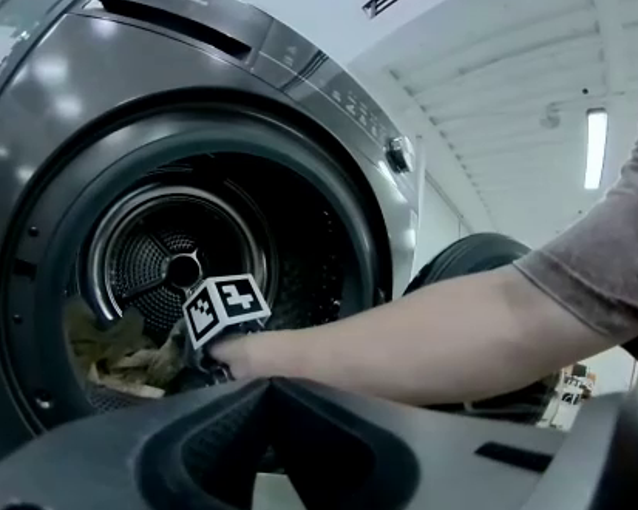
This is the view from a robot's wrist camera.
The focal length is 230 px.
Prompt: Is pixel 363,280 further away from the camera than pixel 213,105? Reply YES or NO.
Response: YES

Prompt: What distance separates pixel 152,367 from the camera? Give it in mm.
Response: That's 279 mm.

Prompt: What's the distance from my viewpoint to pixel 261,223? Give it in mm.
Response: Looks like 714 mm.

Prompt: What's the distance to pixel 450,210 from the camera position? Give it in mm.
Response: 3356 mm or so.

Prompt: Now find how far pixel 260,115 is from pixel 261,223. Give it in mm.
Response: The distance is about 507 mm.

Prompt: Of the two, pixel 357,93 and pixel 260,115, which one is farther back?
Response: Probably pixel 357,93.

